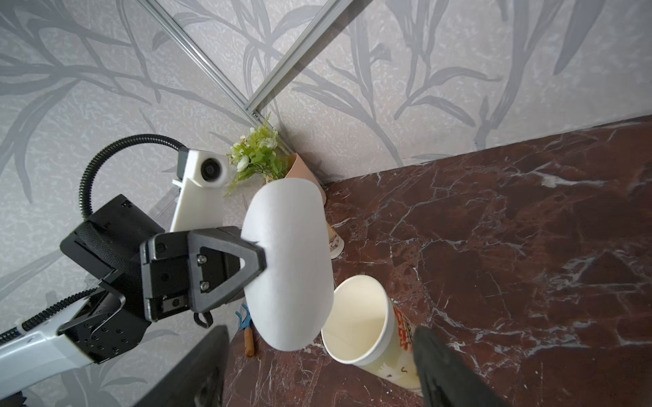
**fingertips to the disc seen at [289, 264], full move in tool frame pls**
left: 0.022 m, down: 0.021 m, forward: 0.067 m

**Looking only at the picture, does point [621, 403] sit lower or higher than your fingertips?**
lower

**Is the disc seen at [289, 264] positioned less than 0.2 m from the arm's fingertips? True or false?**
true

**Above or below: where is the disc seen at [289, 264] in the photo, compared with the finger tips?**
above

